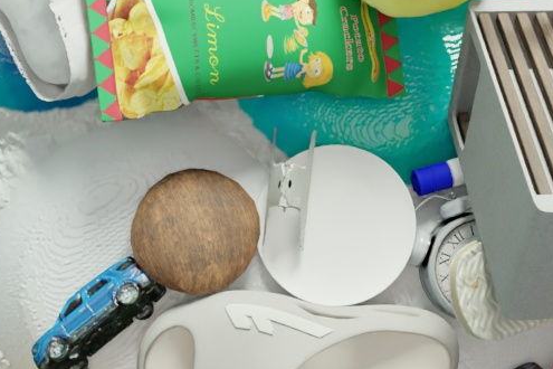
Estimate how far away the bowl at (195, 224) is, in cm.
82.4
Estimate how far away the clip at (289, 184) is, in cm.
83.8
